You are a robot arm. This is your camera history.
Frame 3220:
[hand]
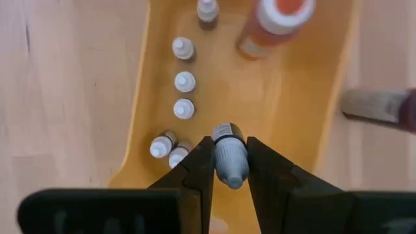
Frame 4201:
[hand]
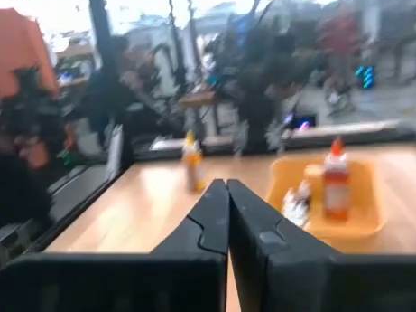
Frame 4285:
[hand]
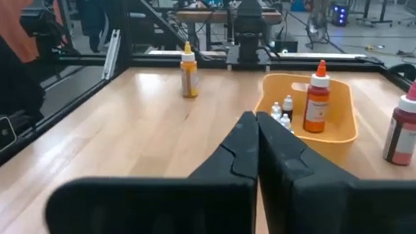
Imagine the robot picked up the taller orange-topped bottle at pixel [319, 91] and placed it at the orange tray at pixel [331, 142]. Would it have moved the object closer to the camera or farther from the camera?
closer

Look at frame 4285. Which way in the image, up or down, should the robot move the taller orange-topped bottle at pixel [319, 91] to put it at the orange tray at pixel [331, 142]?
down

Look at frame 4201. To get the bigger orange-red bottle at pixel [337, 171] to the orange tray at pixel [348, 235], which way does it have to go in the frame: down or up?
down

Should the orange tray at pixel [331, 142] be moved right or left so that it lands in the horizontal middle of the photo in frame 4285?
left

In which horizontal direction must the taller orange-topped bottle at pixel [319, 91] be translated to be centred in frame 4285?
left

